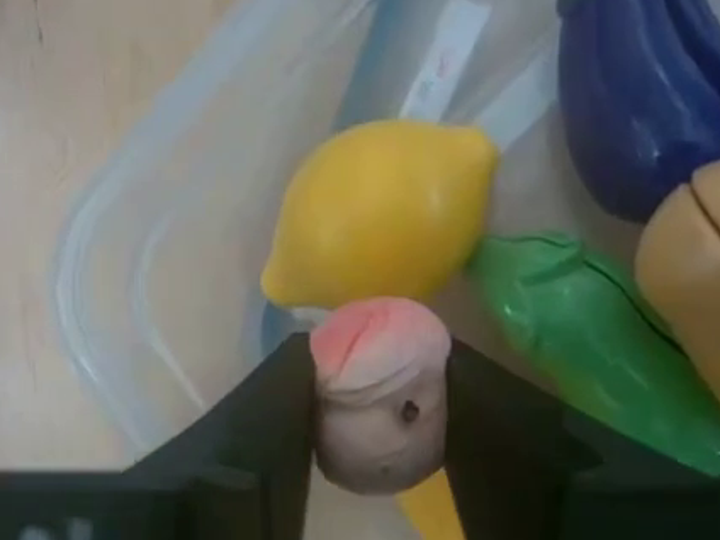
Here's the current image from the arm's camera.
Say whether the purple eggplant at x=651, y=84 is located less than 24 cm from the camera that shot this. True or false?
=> true
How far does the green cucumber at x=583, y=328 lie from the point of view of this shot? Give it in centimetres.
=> 11.5 cm
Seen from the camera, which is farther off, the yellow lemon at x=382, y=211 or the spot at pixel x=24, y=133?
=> the spot at pixel x=24, y=133
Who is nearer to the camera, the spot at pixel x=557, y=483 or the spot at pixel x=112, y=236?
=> the spot at pixel x=557, y=483
